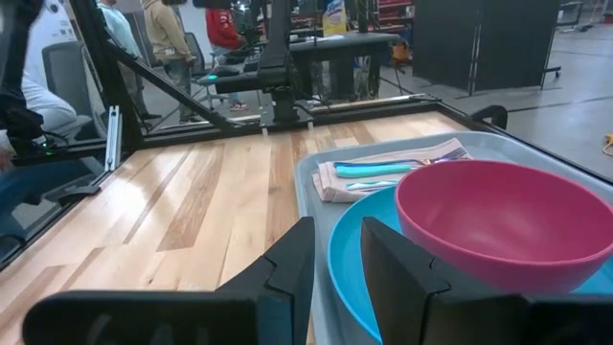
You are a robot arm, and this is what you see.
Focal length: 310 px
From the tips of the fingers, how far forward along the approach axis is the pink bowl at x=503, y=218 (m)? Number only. 0.168
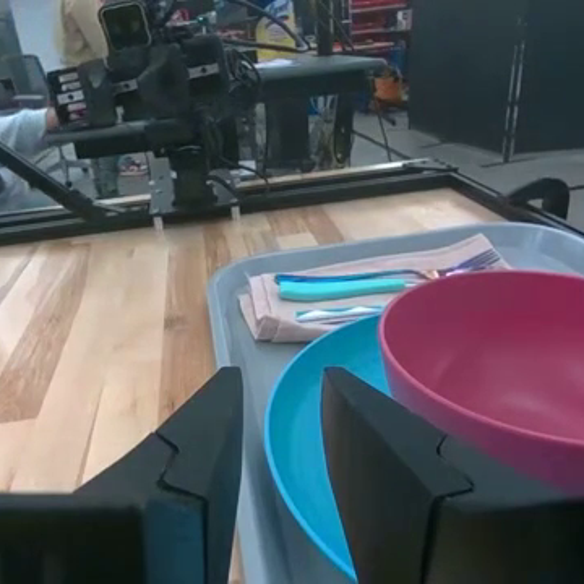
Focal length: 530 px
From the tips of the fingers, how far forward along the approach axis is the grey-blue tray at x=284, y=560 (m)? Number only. 0.089
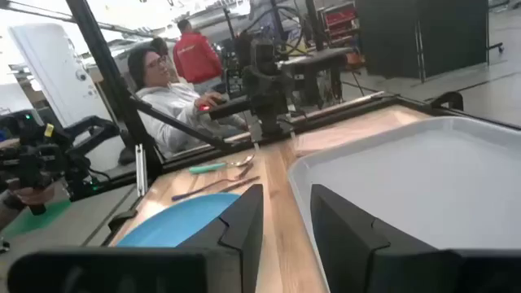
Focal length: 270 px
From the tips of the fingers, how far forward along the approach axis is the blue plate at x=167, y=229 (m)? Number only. 0.303
